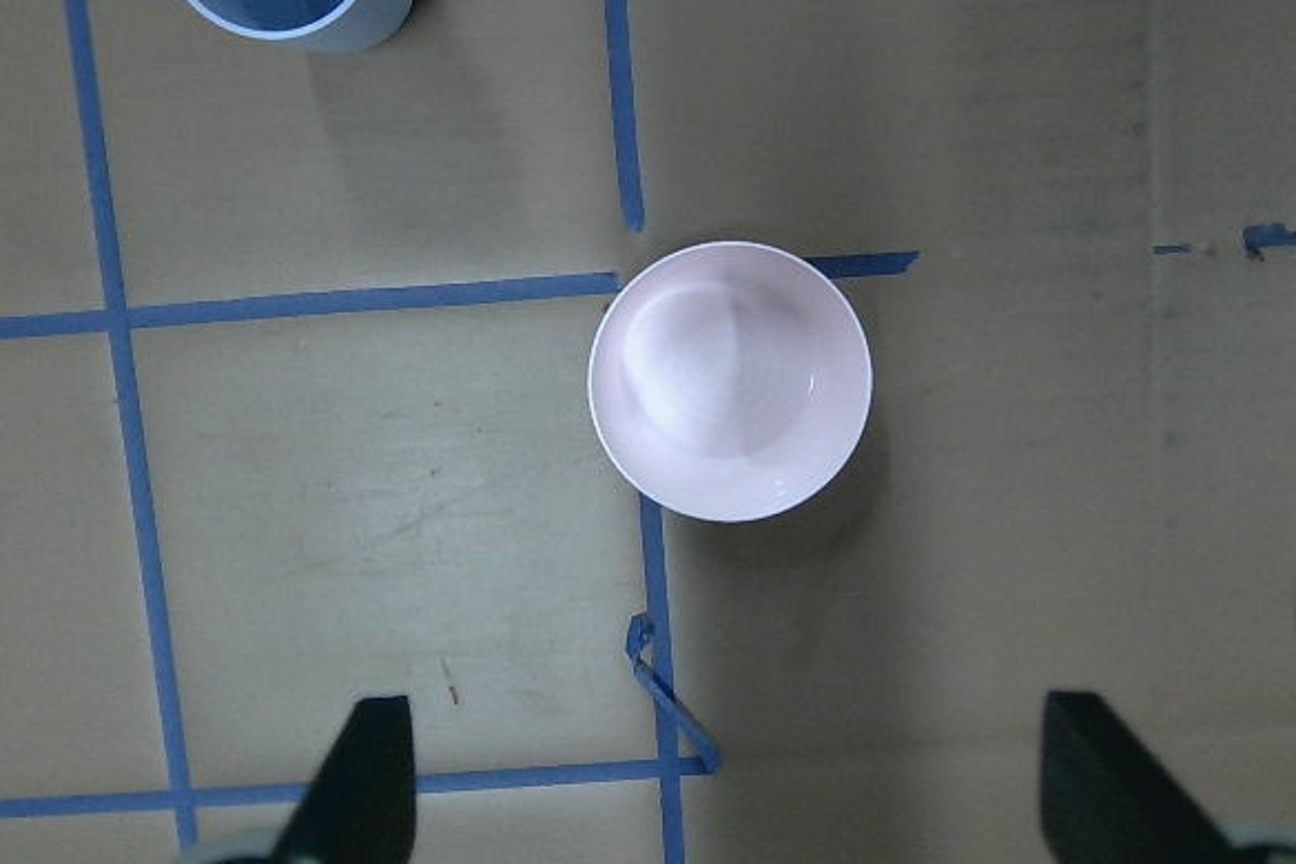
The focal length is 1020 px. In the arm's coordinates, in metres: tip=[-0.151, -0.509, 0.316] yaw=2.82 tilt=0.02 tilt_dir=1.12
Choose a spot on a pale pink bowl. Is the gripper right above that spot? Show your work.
Pale pink bowl: at (732, 384)
Going straight down, the gripper lands at: (682, 375)
Offset right in the picture: about 0.022 m
Offset up in the picture: about -0.004 m
Picture right, in the arm's axes = (cos(yaw), sin(yaw)) = (cos(2.82), sin(2.82)) = (-0.949, 0.316)
Picture up, in the arm's axes = (-sin(yaw), cos(yaw)) = (-0.316, -0.949)
Move = offset right * picture right + offset up * picture up = 0.022 * (-0.949, 0.316) + (-0.004) * (-0.316, -0.949) = (-0.020, 0.011) m
New position = tip + move = (-0.151, -0.509) + (-0.020, 0.011) = (-0.171, -0.498) m
Distance to move = sqrt((-0.020)^2 + 0.011^2) = 0.023 m
Lined up (within 0.02 m)? 0.023 >= 0.02, so no
